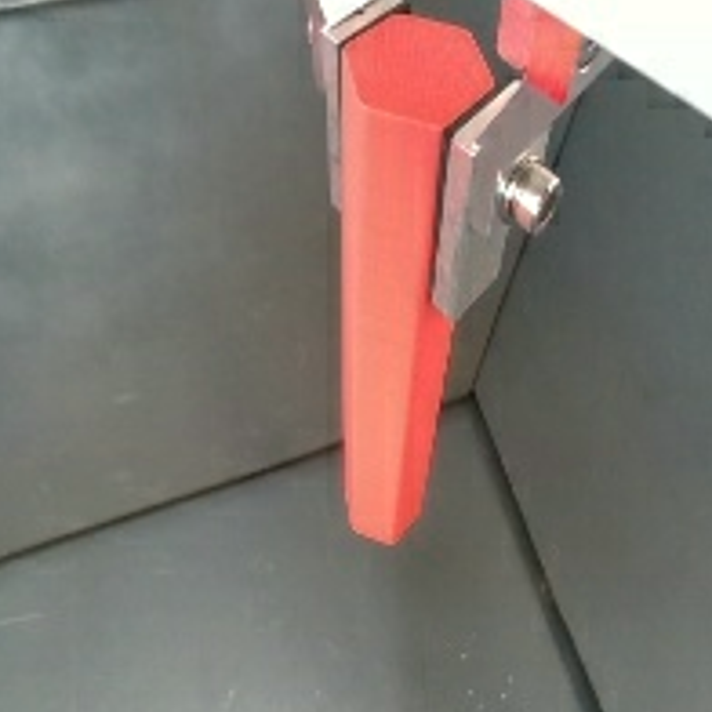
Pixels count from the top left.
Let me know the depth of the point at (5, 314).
303 mm
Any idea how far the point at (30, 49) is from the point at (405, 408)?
254 mm
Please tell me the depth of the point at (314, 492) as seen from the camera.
344 mm
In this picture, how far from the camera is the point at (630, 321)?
301 mm
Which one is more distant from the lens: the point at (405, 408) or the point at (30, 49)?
The point at (30, 49)
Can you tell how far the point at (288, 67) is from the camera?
317 mm
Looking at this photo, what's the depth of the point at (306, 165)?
325 mm
